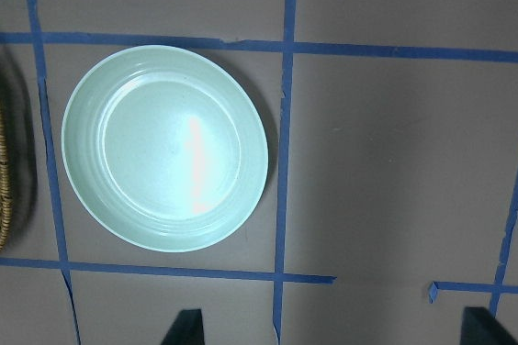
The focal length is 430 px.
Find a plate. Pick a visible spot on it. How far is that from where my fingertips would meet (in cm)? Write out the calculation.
Where the fingertips would meet: at (330, 318), depth ≈ 15.9 cm
Plate: at (165, 153), depth ≈ 42.4 cm
Ahead = object depth - fingertip depth = 42.4 - 15.9 = 26.5 cm
Right of the fingertips ≈ -14.4 cm
Down from the fingertips ≈ -9.8 cm
Straight-line distance = √(ahead² + right² + down²) = √(26.5² + (-14.4)² + (-9.8)²) = 31.7 cm
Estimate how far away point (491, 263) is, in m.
0.457
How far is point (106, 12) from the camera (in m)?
0.393
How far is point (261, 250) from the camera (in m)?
0.461
